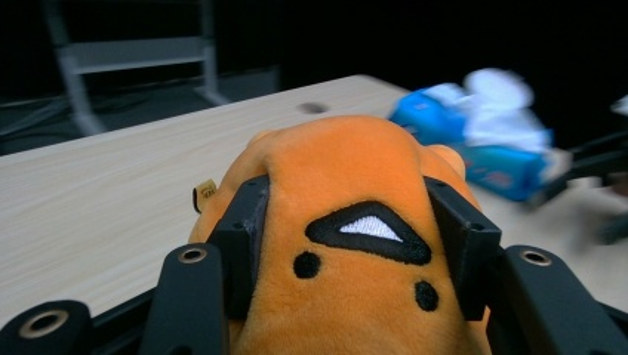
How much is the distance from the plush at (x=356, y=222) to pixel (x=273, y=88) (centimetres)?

253.2 cm

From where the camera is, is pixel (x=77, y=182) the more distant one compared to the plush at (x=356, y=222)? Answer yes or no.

yes

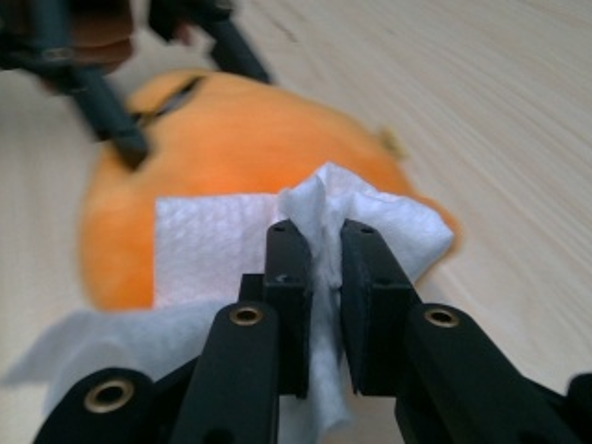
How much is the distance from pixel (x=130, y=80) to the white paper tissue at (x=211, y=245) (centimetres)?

25.7 cm

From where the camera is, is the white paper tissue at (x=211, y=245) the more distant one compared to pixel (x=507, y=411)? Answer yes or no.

yes

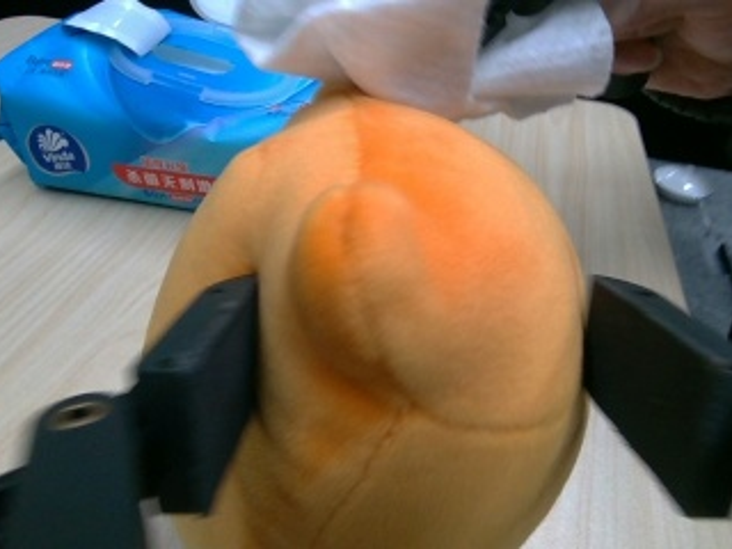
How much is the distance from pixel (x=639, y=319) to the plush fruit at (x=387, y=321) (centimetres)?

3.9 cm

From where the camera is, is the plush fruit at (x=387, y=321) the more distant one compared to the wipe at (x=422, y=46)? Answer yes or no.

no

